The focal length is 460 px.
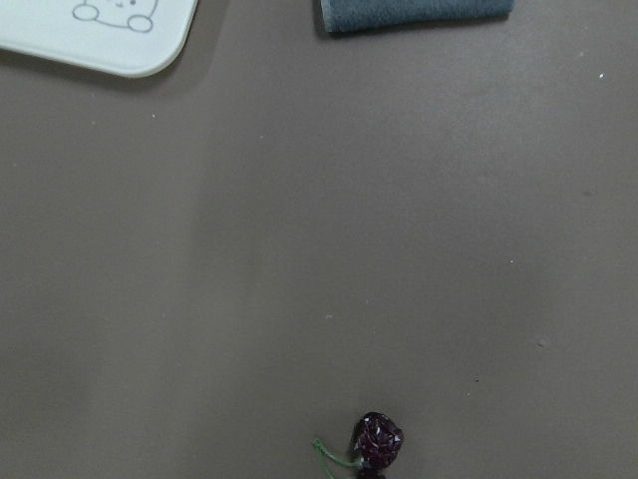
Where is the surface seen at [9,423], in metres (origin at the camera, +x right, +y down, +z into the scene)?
(-0.195, 0.117, 0.288)

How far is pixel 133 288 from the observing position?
293mm

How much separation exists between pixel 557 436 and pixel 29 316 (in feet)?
1.085

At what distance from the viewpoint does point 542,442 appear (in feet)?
0.863

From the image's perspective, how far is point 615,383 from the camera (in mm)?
264

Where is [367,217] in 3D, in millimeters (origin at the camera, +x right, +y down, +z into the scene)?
(29, -13, 287)

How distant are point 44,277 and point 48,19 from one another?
0.179 metres

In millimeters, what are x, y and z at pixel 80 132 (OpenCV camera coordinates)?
(-161, -71, 309)

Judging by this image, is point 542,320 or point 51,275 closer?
point 542,320

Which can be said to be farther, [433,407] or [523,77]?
[523,77]

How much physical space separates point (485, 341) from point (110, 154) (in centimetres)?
26.6

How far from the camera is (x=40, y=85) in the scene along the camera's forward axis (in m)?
0.315

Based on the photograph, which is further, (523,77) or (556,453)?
(523,77)

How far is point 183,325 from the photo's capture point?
0.288 meters

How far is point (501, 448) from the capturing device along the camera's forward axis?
0.264 m

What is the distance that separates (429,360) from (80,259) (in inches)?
9.00

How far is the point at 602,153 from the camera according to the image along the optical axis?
0.280 metres

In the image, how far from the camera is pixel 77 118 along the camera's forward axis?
12.21 inches

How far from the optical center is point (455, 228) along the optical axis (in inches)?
11.10

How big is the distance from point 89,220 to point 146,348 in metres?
0.092

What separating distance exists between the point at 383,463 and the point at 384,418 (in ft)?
0.076
